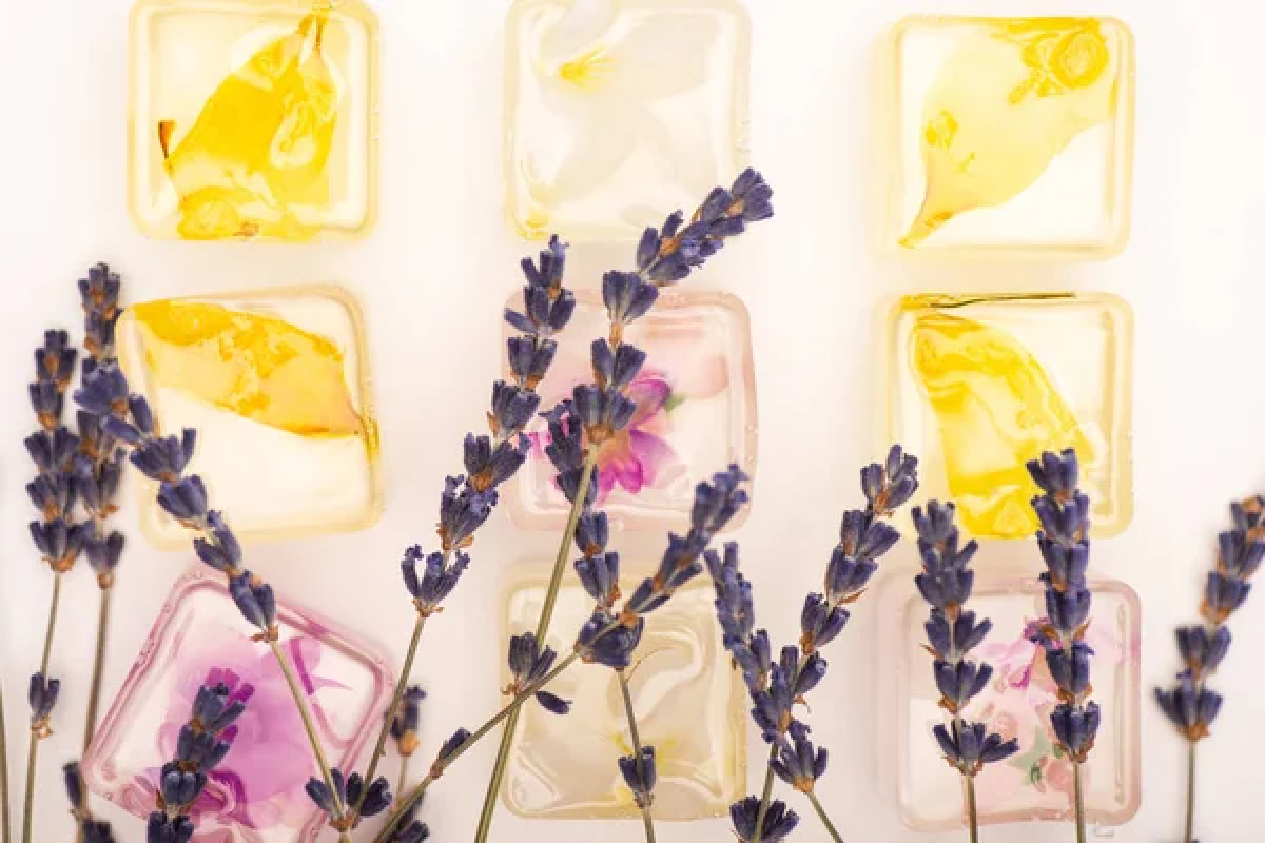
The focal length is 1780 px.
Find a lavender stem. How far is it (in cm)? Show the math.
Pixel: (538, 637)
Edges: (479, 839), (593, 447)
Size in the image = sqrt((593 - 479)^2 + (839 - 447)^2) = 408 px
True size ≈ 4.6 cm
Distance = focal length * true size / size in the image = 1780 * 4.6 / 408 = 20.1 cm
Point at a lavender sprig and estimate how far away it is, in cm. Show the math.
Pixel: (488, 460)
Edges: (353, 822), (563, 245)
Size in the image = sqrt((563 - 353)^2 + (822 - 245)^2) = 614 px
True size ≈ 7.1 cm
Distance = focal length * true size / size in the image = 1780 * 7.1 / 614 = 20.6 cm
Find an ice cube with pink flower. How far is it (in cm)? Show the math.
Pixel: (665, 418)
Edges: (555, 527), (745, 308)
Size in the image = sqrt((745 - 555)^2 + (527 - 308)^2) = 290 px
True size ≈ 3.9 cm
Distance = focal length * true size / size in the image = 1780 * 3.9 / 290 = 23.9 cm
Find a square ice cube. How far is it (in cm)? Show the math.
Pixel: (262, 407)
Edges: (176, 300), (359, 527)
Size in the image = sqrt((359 - 176)^2 + (527 - 300)^2) = 292 px
True size ≈ 3.9 cm
Distance = focal length * true size / size in the image = 1780 * 3.9 / 292 = 23.8 cm
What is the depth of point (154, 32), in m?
0.23
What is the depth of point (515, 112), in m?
0.24
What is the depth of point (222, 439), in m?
0.24
